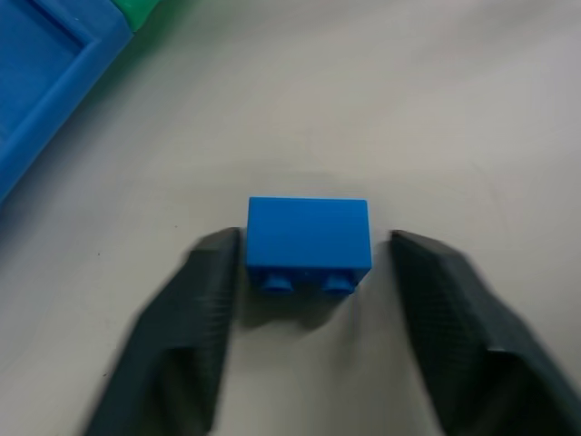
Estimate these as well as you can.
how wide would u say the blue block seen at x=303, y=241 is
1.1 in.
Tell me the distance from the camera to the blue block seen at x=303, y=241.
3.4 in.
